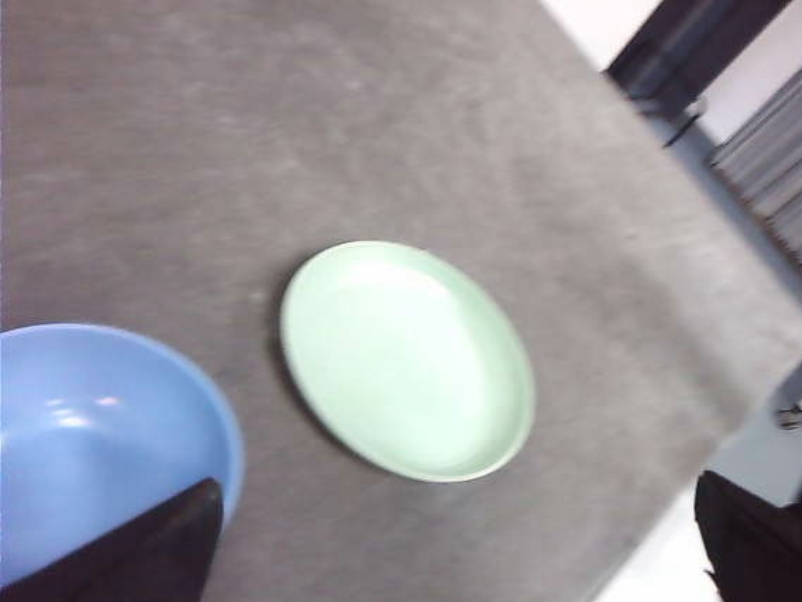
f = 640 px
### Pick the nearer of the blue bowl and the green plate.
blue bowl

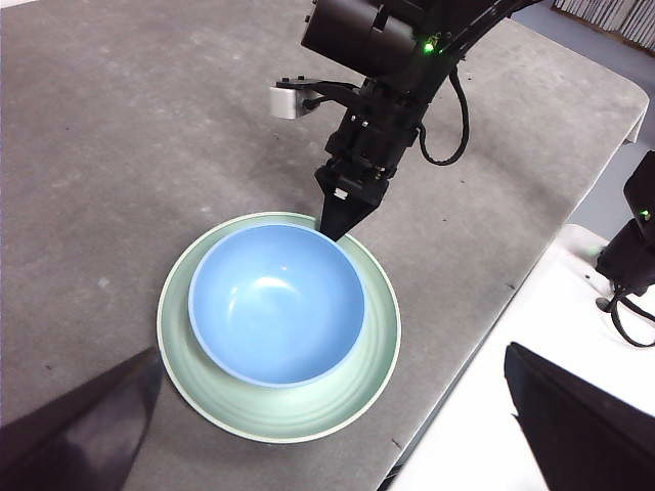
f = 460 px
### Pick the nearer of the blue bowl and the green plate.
green plate

